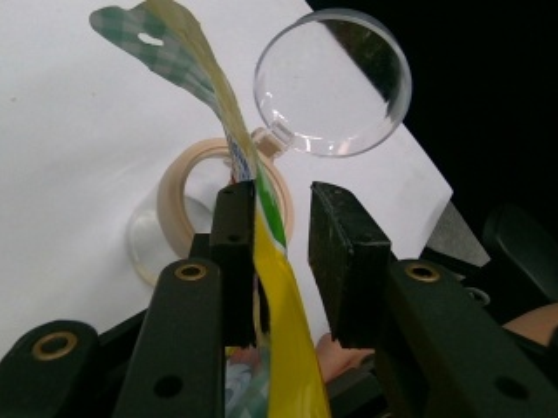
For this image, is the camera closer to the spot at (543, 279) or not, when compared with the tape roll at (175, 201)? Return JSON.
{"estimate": false}
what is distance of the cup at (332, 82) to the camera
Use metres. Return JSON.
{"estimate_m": 0.201}
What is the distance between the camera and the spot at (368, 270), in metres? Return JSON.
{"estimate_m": 0.081}
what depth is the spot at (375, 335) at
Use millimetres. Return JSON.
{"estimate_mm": 86}
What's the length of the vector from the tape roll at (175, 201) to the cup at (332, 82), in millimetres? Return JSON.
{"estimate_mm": 103}
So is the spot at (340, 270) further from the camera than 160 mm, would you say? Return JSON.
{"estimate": false}
